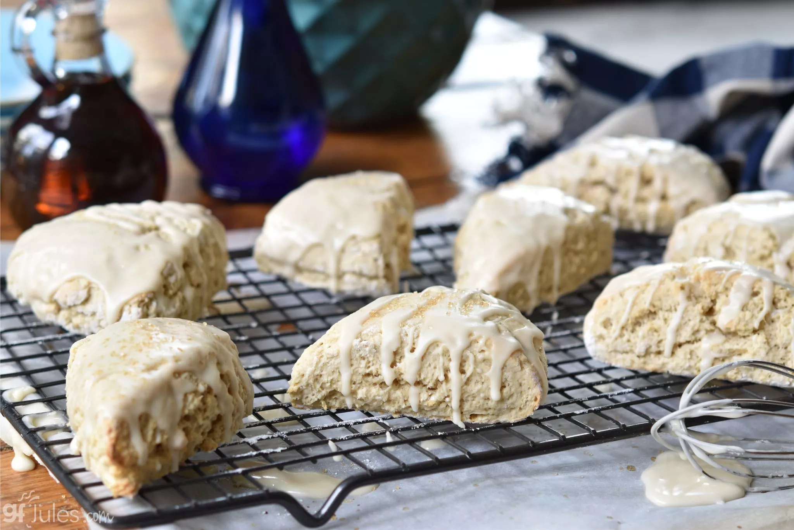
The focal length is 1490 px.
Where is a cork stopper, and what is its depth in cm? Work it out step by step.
Location: (78, 37)
Endpoints: (55, 50), (99, 25)
Apparent size = √((99 - 55)² + (50 - 25)²) = 51 px
True size ≈ 2.5 cm
Depth = focal length × true size / apparent size = 1490 × 2.5 / 51 = 73.0 cm
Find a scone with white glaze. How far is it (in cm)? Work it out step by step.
Location: (426, 358)
Endpoints: (295, 363), (543, 356)
Apparent size = √((543 - 295)² + (363 - 356)²) = 248 px
True size ≈ 10.0 cm
Depth = focal length × true size / apparent size = 1490 × 10.0 / 248 = 60.1 cm
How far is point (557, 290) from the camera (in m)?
0.716
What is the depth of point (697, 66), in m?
0.875
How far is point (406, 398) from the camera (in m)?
0.605
